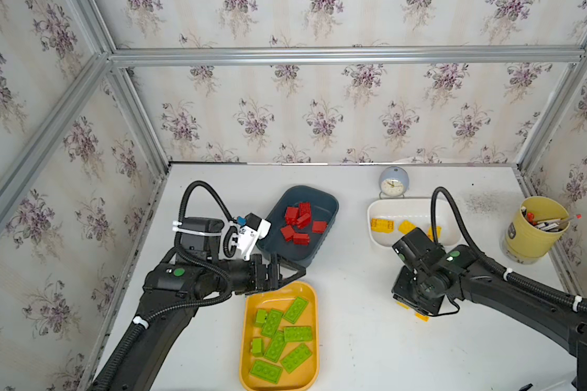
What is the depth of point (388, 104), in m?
1.154
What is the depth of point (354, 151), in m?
1.257
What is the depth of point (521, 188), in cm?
121.8
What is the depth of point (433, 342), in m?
0.885
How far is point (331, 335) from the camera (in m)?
0.894
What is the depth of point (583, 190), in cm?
103.5
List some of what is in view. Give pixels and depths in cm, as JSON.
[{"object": "green lego brick", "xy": [291, 334], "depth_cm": 85.8}, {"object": "yellow pen cup", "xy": [538, 222], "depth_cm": 98.7}]
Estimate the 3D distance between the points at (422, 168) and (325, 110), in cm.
37.9
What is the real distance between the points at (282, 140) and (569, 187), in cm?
86.3
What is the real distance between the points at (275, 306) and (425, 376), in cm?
37.4
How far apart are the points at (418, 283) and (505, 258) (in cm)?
43.0
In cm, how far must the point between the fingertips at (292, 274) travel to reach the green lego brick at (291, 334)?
18.8
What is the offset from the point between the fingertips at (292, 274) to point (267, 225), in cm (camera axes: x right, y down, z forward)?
-4.6, -9.6, -2.0
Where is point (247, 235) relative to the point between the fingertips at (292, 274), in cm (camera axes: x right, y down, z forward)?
-7.9, -7.8, -3.7
